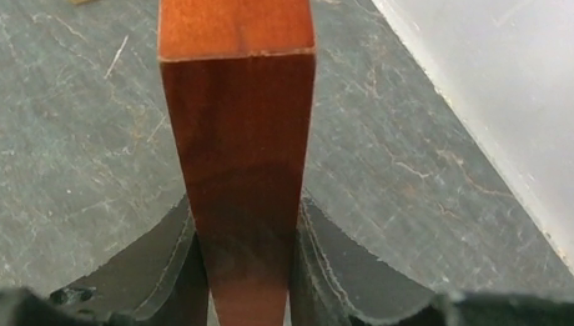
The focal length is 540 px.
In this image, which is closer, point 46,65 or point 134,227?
point 134,227

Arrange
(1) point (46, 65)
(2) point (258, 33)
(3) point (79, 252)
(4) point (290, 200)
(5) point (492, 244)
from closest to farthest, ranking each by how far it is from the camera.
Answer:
(2) point (258, 33), (4) point (290, 200), (3) point (79, 252), (1) point (46, 65), (5) point (492, 244)

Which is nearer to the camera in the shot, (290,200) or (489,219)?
(290,200)

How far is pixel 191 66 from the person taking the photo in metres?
0.069

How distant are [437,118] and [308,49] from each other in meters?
0.656

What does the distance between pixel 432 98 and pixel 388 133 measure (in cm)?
10.3

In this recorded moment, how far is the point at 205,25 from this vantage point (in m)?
0.070

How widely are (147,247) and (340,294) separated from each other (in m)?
0.038

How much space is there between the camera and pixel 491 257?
1.986 ft

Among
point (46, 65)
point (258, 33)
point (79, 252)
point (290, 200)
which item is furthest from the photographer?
point (46, 65)

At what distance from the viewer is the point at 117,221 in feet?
1.579

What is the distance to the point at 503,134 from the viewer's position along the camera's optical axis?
0.686 metres

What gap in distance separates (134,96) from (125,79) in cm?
2.5

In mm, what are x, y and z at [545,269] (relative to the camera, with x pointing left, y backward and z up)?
(-287, -624, -117)

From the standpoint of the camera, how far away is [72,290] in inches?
3.08

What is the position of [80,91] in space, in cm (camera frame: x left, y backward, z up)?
(21.2, -53.7, 7.3)

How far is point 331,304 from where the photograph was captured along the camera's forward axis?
0.234ft

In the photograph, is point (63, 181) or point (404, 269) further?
point (404, 269)

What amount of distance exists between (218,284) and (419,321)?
3.35 inches

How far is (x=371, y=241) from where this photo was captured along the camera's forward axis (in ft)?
1.850

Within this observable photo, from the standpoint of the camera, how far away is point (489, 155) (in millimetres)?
692

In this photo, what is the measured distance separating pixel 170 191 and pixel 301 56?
46.1 cm

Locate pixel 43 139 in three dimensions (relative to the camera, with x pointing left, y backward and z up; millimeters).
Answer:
(232, -496, 22)
